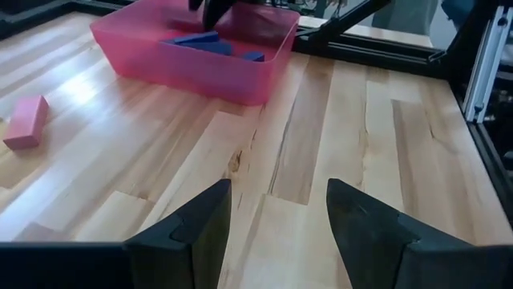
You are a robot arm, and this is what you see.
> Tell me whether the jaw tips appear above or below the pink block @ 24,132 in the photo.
below
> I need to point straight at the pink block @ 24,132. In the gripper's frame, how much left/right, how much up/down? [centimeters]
25.5 cm to the left, 2.2 cm down
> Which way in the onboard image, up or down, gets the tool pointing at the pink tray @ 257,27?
up
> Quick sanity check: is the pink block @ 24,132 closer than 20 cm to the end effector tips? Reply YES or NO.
NO
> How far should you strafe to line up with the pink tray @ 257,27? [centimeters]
1.3 cm to the left
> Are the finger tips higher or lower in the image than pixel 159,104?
lower
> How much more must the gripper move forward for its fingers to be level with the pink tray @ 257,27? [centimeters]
39.3 cm
